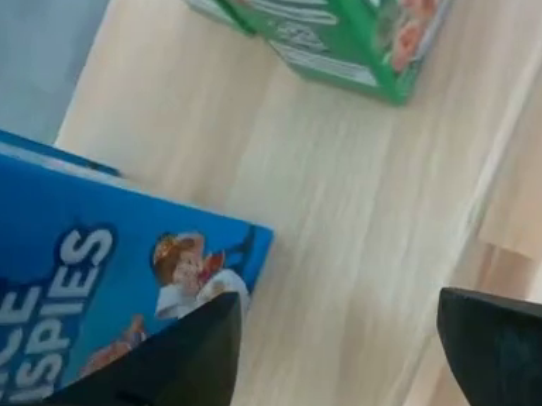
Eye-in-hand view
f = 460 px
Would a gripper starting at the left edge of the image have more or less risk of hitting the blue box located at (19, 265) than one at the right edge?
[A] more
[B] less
A
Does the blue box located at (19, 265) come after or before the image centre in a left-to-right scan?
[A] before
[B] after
A
